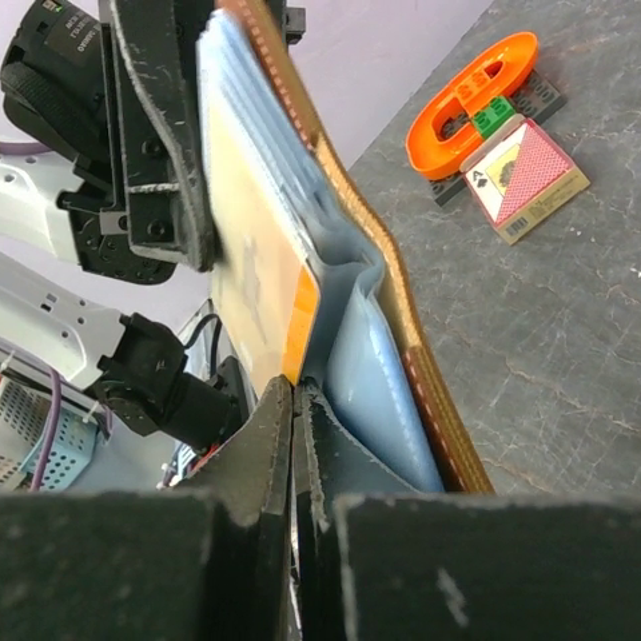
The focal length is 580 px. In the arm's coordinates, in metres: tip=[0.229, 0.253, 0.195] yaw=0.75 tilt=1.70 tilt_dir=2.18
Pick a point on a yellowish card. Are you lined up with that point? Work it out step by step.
Yellowish card: at (266, 286)
Where the gripper would land if it went straight down: (625, 609)
Offset right in the image ≈ 0.017 m, after correcting for the viewing angle (in raw pixels, the point is left of the landing spot)
Offset up in the image ≈ 0.002 m
Image right, in the arm's axes = (cos(yaw), sin(yaw)) = (cos(0.75), sin(0.75)) = (0.732, 0.682)
Image up, in the arm's axes = (-sin(yaw), cos(yaw)) = (-0.682, 0.732)
Move = offset right × image right + offset up × image up = 0.017 × (0.732, 0.682) + 0.002 × (-0.682, 0.732) = (0.011, 0.013) m
Target = tip + move = (0.229, 0.253) + (0.011, 0.013) = (0.240, 0.266) m
Length of the move = √(0.011² + 0.013²) = 0.017 m
Lined up (within 0.02 m)? 0.017 < 0.02, so yes
